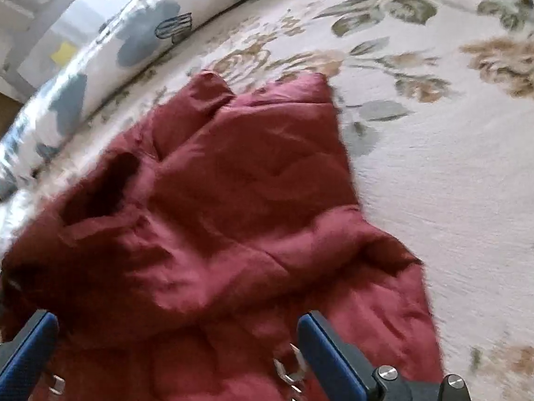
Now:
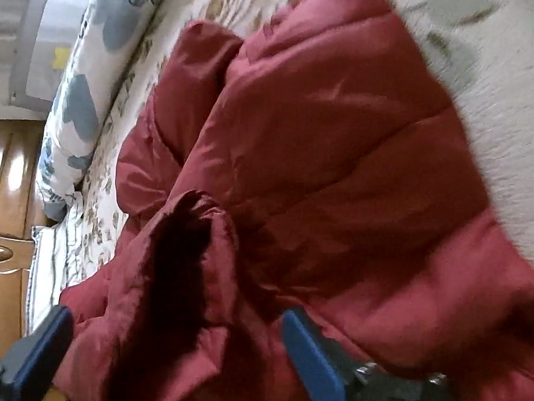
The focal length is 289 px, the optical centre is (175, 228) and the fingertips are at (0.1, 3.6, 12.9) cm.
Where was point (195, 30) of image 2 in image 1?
[206, 76]
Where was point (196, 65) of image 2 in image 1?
[198, 101]
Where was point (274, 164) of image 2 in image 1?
[226, 164]
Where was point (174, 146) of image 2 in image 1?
[159, 148]
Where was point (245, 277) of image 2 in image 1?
[199, 223]
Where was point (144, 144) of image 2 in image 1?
[134, 143]
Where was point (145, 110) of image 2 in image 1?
[141, 121]
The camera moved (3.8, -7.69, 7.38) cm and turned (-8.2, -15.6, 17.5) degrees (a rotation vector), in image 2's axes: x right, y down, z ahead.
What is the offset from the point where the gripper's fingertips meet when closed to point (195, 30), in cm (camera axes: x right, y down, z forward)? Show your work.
In image 1: (206, 76)
Lens distortion: too large to triangulate
Depth ~ 21.1 cm
Right of the camera ~ 1.7 cm
Down from the camera ~ -17.6 cm
From the fingertips = (right, down, depth) - fingertips = (1.7, -17.6, 21.1) - (0.1, 3.6, 12.9) = (1.6, -21.2, 8.2) cm
If I closed now, would that point be between the fingertips? no
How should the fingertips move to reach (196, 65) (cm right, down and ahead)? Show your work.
In image 1: (198, 101)
Lens distortion: too large to triangulate
Depth ~ 21.4 cm
Right of the camera ~ 1.7 cm
Down from the camera ~ -13.7 cm
From the fingertips = (right, down, depth) - fingertips = (1.7, -13.7, 21.4) - (0.1, 3.6, 12.9) = (1.6, -17.3, 8.5) cm
If I closed now, would that point be between the fingertips? no
